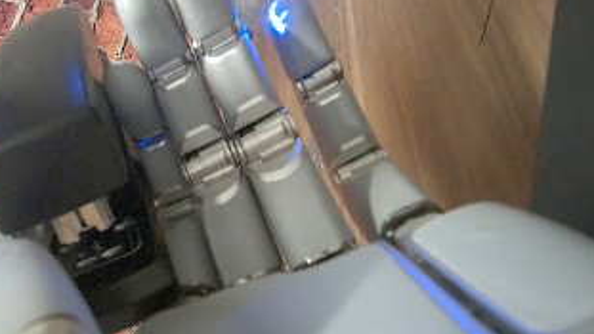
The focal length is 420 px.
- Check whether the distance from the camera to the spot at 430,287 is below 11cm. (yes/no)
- Yes
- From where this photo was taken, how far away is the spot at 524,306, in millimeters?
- 73mm
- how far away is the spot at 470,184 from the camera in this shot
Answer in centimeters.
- 24.1cm
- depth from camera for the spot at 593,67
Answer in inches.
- 4.9in
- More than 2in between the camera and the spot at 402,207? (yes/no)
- Yes
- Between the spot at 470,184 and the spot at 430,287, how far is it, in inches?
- 6.9in
